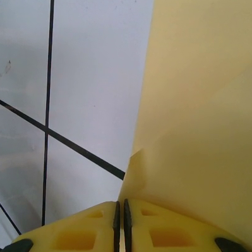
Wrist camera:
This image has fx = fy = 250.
<question>My fingers vs the paper seen at (x=231, y=124): how far apart, left to right? Measure in inches. Roughly is fine.</question>
<answer>right: 1 inch</answer>
<question>My camera shows the paper seen at (x=231, y=124); should I move up or down in this frame to point straight at it?</question>
<answer>up</answer>
